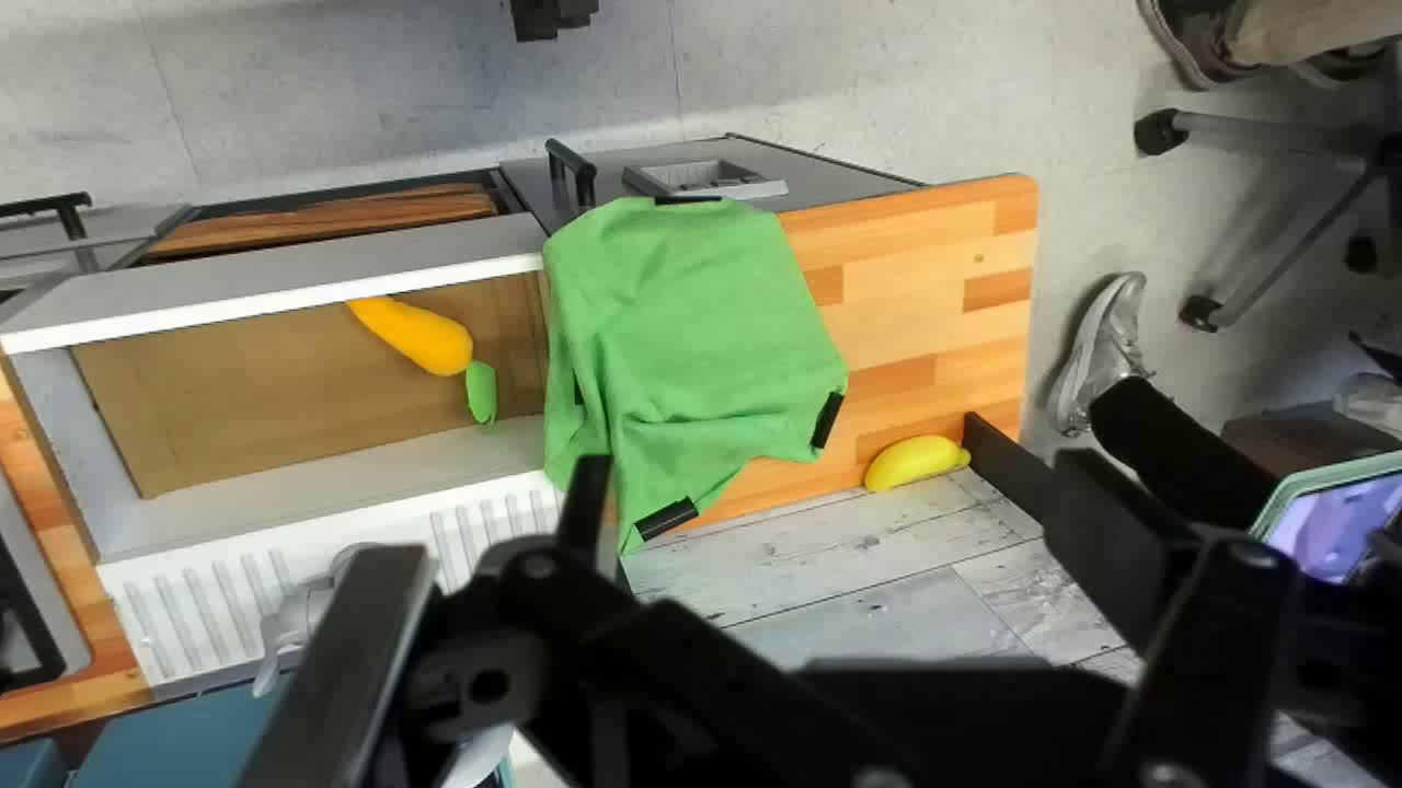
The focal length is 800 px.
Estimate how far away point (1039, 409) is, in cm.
150.4
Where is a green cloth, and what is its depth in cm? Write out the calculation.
Pixel: (702, 327)
Endpoints: (597, 208), (727, 485)
Span in the image = sqrt((727 - 597)^2 + (485 - 208)^2) = 306 px
Physical span ≈ 23.3 cm
Distance from the camera = focal length * physical span / span in the image = 800 * 23.3 / 306 = 60.9 cm
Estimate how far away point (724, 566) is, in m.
0.65
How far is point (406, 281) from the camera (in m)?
0.56
